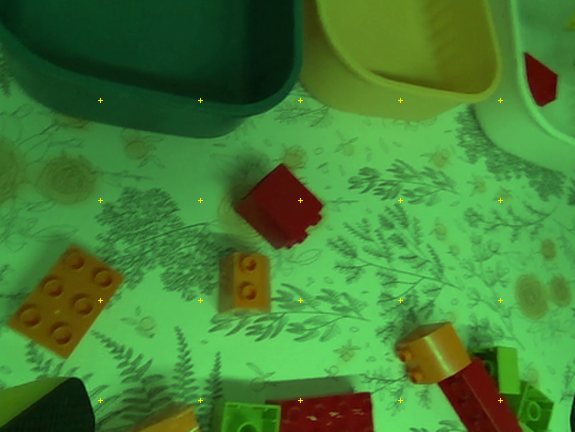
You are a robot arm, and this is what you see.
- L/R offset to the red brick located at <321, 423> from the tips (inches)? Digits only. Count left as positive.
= 0.1
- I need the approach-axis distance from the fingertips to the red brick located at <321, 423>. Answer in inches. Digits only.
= 5.4
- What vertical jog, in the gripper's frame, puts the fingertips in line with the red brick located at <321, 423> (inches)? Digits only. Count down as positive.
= 6.3
